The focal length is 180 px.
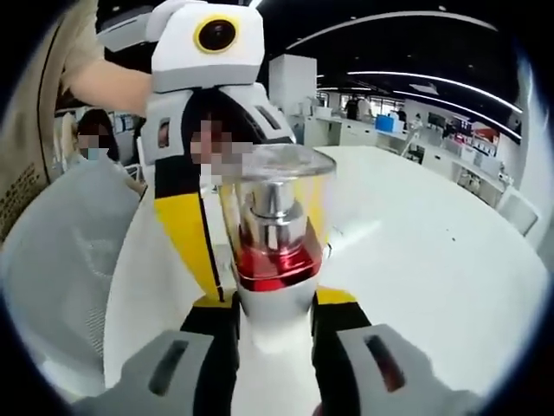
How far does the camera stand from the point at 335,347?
0.051m

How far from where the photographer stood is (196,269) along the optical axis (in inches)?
3.19

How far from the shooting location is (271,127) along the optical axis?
10.9 cm

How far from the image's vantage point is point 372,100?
500.5 cm

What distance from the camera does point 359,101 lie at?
3.612 m

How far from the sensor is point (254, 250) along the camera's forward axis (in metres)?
0.066

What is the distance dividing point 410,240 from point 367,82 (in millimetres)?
6391

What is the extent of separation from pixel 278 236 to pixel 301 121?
4.443 metres

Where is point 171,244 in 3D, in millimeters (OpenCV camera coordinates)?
(-170, 61, 262)

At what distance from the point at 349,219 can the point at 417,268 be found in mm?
158

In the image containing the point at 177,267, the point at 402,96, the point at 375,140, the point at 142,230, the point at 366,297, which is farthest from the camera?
the point at 402,96

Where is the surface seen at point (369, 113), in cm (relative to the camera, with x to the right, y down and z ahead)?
(236.3, -238.1, 368.7)

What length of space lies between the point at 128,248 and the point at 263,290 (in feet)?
1.022

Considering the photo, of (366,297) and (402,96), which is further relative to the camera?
(402,96)

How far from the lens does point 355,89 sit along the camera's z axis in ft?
15.364

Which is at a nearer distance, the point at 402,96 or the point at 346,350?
the point at 346,350

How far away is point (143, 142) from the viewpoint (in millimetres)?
94

